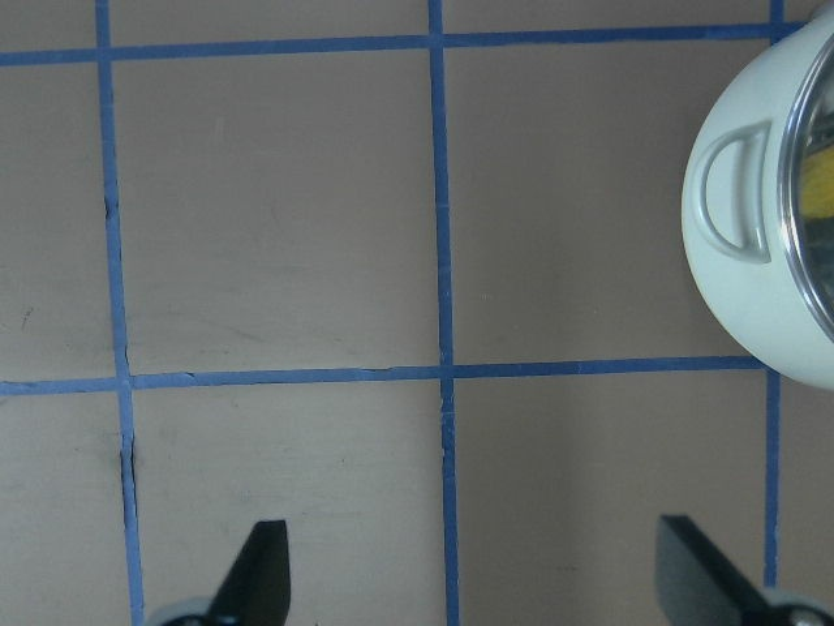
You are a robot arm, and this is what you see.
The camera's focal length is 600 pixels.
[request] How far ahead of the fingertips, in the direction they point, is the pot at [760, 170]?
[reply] About 16.6 centimeters along the axis.
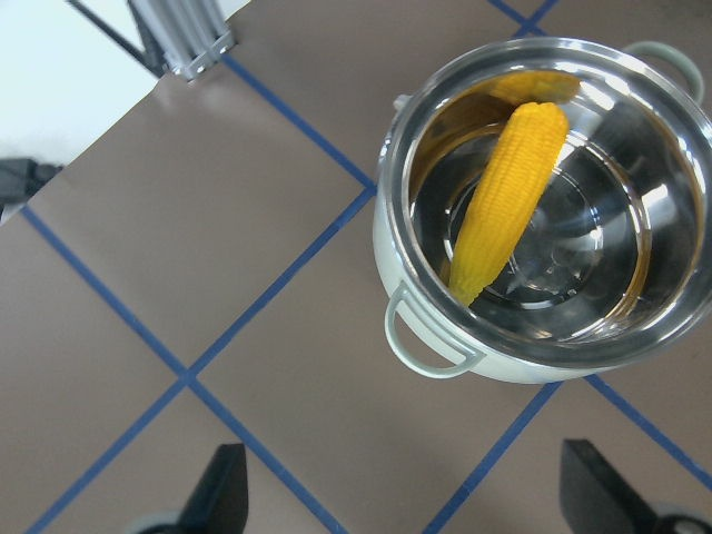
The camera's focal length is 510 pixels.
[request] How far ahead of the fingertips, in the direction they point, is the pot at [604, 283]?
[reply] About 25.5 centimeters along the axis.
